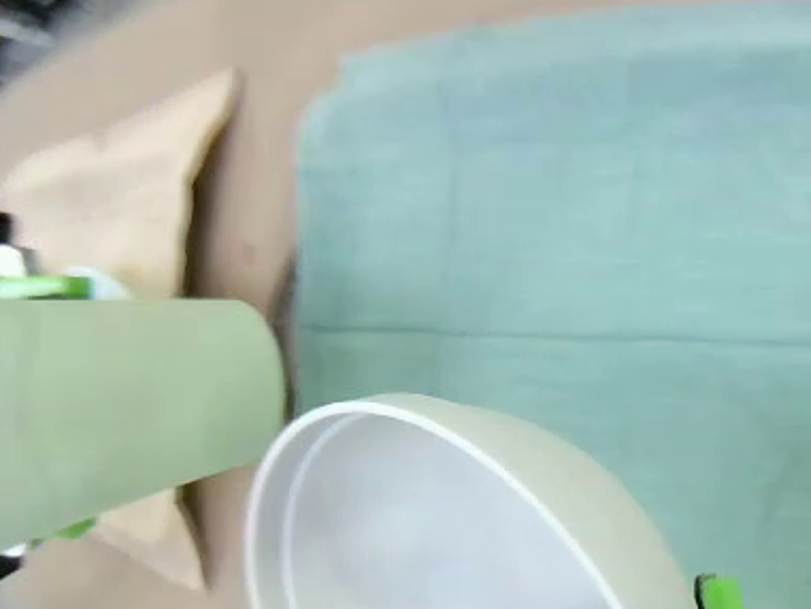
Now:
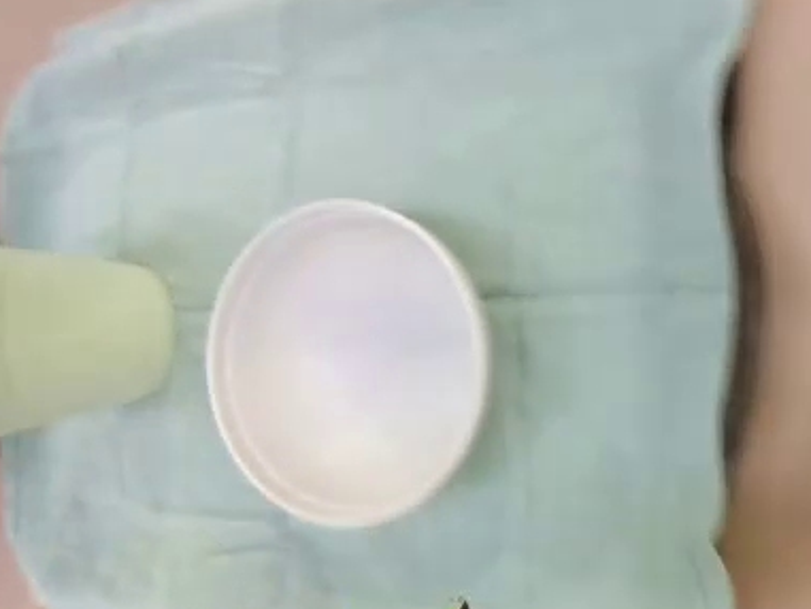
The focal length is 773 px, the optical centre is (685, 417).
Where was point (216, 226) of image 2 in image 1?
[553, 262]
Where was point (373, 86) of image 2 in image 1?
[717, 148]
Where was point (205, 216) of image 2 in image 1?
[541, 251]
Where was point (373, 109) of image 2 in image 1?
[718, 170]
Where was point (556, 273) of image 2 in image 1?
out of view
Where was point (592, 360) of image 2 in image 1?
out of view
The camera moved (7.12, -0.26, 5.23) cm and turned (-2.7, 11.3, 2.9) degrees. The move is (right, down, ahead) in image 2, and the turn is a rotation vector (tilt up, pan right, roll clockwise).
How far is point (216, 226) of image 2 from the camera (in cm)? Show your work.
Match in image 1: (553, 262)
Lens distortion: too large to triangulate
Estimated depth ≈ 30.0 cm
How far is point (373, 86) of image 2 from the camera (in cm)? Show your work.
Match in image 1: (717, 148)
Lens distortion: too large to triangulate
Estimated depth ≈ 28.6 cm
